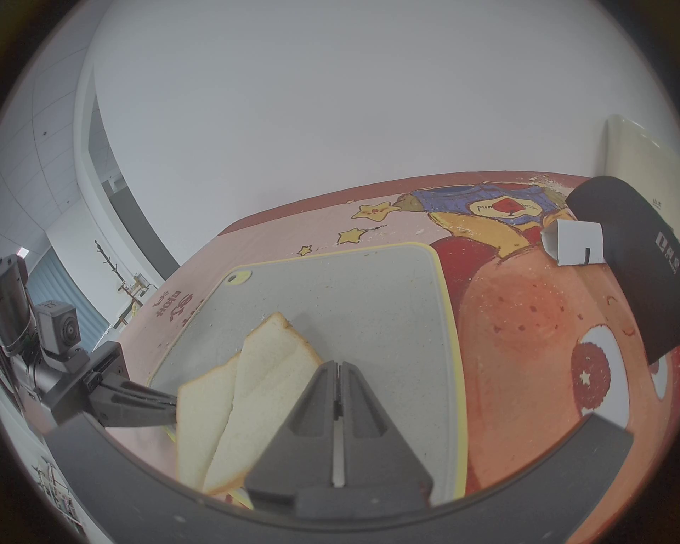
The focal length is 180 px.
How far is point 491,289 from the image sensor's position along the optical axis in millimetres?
102

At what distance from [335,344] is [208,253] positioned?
1.374ft

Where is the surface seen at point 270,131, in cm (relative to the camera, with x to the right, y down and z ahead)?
(-16.6, -33.6, 35.7)

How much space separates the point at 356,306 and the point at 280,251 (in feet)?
0.52

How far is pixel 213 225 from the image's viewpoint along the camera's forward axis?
0.63 m

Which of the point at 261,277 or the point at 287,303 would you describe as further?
the point at 261,277

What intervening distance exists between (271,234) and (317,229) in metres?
0.10

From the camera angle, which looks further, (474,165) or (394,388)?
(474,165)

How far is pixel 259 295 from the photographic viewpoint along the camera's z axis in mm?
174

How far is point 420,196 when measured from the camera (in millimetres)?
250

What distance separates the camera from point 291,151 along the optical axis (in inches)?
14.86

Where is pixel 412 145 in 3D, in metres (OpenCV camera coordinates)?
(0.140, -0.244, 0.297)

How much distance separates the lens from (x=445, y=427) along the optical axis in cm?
5.7

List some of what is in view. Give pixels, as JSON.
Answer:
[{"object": "white tag", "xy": [575, 241]}]

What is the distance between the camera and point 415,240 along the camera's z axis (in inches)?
6.67

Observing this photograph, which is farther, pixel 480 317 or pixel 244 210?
pixel 244 210

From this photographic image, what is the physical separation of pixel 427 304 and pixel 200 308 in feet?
0.80

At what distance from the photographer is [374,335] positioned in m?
0.10
